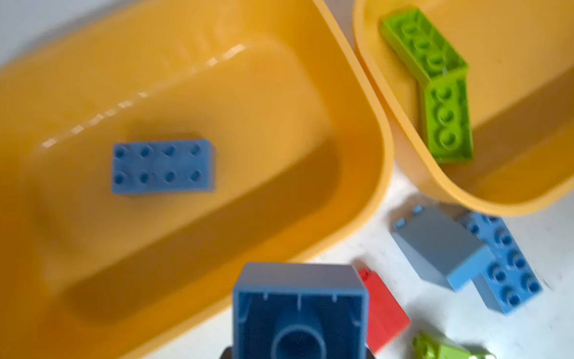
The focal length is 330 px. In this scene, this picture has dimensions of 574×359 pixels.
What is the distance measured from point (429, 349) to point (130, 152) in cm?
22.3

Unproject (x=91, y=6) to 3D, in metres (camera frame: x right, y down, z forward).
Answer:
(-0.153, -0.127, 0.259)

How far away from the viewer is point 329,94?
0.23 meters

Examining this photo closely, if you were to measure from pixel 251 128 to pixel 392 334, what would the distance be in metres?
0.16

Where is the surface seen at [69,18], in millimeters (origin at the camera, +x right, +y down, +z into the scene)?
(-169, -117, 258)

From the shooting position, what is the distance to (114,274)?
0.23 metres

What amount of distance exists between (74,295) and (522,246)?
31.7cm

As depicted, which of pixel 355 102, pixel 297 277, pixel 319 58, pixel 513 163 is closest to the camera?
pixel 297 277

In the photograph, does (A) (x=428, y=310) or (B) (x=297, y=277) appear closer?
(B) (x=297, y=277)

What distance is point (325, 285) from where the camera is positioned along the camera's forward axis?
0.08 meters

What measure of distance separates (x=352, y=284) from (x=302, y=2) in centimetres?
17.3

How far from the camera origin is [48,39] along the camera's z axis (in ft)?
0.84

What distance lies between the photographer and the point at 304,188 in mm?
237

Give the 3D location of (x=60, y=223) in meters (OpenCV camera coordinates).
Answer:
(-0.156, 0.028, 0.232)

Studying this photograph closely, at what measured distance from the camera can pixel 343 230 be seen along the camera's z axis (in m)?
0.17

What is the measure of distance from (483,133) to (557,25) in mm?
109

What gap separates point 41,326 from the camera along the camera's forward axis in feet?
0.66

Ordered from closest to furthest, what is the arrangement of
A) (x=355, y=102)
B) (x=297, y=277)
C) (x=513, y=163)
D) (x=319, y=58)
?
(x=297, y=277), (x=355, y=102), (x=319, y=58), (x=513, y=163)

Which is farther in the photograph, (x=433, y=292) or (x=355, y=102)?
(x=433, y=292)

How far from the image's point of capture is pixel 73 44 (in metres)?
0.18

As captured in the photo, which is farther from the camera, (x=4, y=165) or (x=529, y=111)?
(x=529, y=111)

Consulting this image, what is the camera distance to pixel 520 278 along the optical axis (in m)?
0.21

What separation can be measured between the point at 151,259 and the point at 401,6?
9.84 inches
